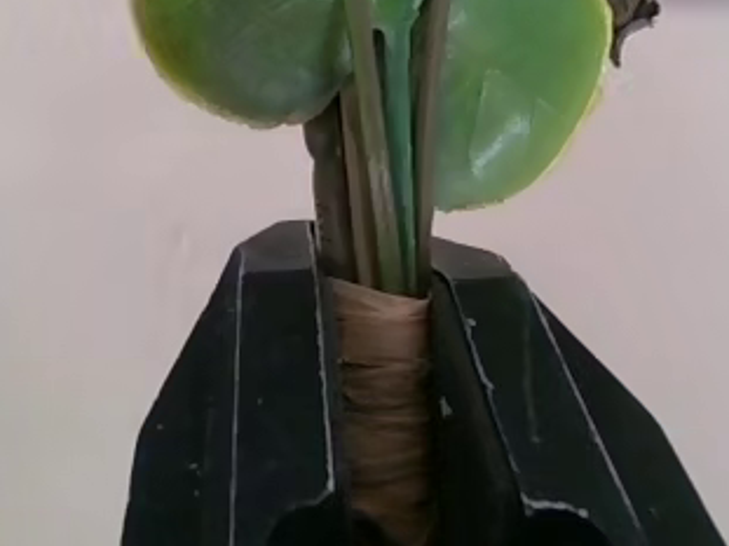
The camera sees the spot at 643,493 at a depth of 7 cm.
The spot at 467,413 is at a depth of 7 cm.
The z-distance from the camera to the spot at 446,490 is 8 cm.
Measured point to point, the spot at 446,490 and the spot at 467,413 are 1 cm apart.
